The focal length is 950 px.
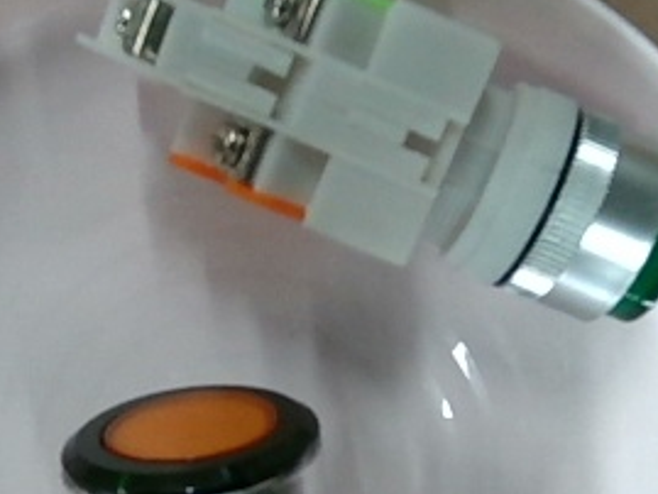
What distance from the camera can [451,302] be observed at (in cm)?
15.7

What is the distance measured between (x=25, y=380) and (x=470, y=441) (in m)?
0.077

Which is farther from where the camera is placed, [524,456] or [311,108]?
[524,456]

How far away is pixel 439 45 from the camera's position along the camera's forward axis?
11.9 cm

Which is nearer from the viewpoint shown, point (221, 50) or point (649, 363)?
point (221, 50)

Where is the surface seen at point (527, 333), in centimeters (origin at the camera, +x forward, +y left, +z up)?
(15.6, -3.3, -1.5)

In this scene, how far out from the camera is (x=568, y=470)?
15.8 centimetres

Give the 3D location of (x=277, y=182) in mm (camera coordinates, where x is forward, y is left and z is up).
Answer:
(122, 7, 8)

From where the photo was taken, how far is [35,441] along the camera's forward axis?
0.161 metres

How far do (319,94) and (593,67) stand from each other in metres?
0.044

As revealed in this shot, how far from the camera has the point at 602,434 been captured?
6.16 inches

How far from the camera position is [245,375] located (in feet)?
0.524

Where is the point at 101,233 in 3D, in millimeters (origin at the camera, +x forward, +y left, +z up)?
(157, 38, 2)

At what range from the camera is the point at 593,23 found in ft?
0.441

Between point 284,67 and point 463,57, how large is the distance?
22 millimetres

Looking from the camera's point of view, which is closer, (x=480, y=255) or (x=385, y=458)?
(x=480, y=255)

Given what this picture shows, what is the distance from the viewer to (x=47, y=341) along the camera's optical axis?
15.9 cm

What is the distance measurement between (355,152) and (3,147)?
6.5 cm

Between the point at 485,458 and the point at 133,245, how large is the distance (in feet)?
0.227

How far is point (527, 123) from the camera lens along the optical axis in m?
0.125

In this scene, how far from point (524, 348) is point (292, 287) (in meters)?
0.040
